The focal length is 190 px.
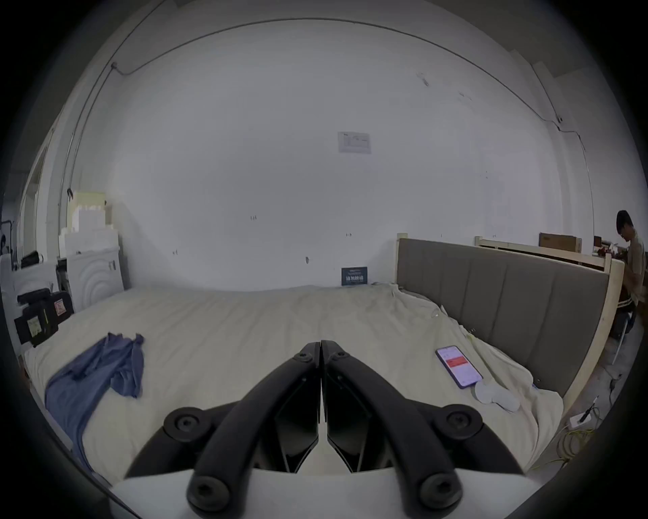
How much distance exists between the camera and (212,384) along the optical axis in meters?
0.358

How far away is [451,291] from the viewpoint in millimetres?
632

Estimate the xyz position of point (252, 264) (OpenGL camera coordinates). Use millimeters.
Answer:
(-465, -30, -1185)

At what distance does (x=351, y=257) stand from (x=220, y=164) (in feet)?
3.569

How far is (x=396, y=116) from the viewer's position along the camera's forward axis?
44.10 inches

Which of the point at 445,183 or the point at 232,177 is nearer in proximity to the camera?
the point at 232,177

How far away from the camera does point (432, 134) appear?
1.160 metres

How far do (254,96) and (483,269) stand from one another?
1.660 m

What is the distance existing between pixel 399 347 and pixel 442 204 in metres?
1.209

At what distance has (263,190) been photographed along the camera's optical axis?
3.699 feet

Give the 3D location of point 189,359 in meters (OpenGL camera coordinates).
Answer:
(-0.403, -0.296, -0.432)

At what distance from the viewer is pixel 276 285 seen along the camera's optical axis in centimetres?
122.0

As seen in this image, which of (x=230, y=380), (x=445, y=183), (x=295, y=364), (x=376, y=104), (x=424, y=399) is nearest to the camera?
(x=295, y=364)

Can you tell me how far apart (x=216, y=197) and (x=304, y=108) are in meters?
0.859

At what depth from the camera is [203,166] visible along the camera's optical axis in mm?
1050

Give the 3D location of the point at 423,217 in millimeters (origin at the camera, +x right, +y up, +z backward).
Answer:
(719, 310, -1249)

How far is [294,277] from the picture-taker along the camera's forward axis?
1224 millimetres

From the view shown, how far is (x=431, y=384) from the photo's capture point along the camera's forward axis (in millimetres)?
354

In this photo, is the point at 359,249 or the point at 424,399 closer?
the point at 424,399

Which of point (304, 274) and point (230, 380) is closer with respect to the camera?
point (230, 380)

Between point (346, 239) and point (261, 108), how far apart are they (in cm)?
111.0

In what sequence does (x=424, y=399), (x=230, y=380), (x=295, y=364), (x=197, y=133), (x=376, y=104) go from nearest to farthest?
(x=295, y=364), (x=424, y=399), (x=230, y=380), (x=197, y=133), (x=376, y=104)

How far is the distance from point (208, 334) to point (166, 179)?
4.026 feet
